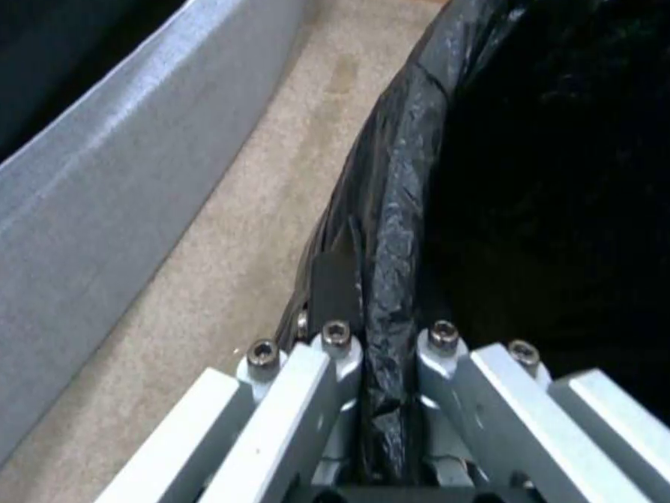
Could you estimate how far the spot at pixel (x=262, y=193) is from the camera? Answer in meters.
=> The camera is 0.534 m from the spot at pixel (x=262, y=193).
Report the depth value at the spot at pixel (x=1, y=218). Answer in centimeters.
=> The camera is 29.6 cm from the spot at pixel (x=1, y=218).
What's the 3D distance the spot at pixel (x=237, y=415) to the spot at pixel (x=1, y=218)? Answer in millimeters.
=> That's roughly 337 mm.
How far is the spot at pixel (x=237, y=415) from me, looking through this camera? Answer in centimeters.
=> Looks like 8.0 cm.
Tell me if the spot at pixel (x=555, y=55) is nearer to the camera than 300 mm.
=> yes
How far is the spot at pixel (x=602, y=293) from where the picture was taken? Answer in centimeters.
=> I'd say 21.4 cm.
